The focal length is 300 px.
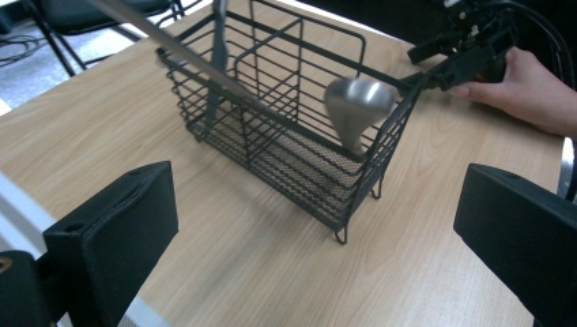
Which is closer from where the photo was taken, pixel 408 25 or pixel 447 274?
pixel 447 274

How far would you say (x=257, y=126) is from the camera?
36.0cm

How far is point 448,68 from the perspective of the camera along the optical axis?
332mm

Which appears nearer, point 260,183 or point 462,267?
point 462,267

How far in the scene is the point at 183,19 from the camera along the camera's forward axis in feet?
1.72

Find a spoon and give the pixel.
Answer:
(354, 113)

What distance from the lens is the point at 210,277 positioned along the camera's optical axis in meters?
0.26

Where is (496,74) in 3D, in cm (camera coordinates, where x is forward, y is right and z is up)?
(34.4, 24.4, 10.5)

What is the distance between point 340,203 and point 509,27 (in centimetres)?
26.0

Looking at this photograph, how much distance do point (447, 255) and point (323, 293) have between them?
11.9 centimetres

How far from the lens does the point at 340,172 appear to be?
1.046 ft

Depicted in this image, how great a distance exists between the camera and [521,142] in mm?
346

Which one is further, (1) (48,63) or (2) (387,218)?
(1) (48,63)

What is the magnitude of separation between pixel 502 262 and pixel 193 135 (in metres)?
0.33

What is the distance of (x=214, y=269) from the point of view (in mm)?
259

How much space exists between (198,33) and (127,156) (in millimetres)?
267

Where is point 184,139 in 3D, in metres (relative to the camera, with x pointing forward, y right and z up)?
(0.350, -0.124, 0.029)

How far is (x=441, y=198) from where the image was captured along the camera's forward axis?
0.30m
